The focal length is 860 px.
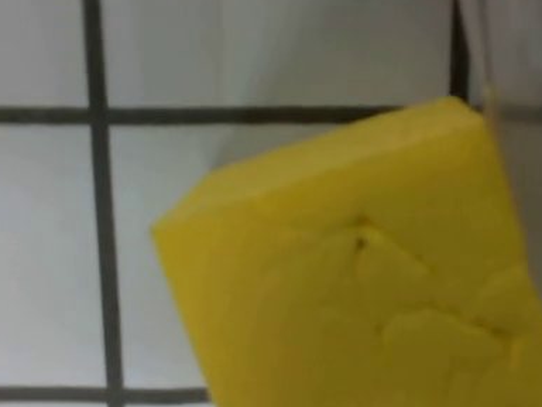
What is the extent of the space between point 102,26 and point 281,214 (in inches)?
1.87

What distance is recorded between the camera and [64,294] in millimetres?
124

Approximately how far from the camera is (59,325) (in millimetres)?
125

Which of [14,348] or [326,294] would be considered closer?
[326,294]

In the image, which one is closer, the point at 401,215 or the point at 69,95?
the point at 401,215

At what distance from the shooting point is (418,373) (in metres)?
0.085

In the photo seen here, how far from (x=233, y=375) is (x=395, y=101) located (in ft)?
0.156

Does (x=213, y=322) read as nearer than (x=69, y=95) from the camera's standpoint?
Yes

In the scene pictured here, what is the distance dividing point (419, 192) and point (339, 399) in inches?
0.88

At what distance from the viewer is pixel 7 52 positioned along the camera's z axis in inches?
4.67

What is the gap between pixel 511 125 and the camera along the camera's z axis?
11.4cm

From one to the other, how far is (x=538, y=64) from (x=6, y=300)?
0.264 ft

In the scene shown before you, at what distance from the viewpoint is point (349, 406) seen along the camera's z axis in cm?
8.6

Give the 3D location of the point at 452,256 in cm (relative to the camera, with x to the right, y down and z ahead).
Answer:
(1.8, 0.5, 8.3)

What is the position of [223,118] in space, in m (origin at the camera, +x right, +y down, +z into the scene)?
(-0.006, -0.012, 0.118)

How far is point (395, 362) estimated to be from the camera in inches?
3.35

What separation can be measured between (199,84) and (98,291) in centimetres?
3.3

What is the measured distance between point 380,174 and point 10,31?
61 millimetres

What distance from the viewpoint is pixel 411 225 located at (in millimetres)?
83

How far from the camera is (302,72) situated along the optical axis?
116 mm

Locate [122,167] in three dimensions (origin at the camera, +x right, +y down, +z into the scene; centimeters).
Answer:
(-2.0, -0.5, 12.0)
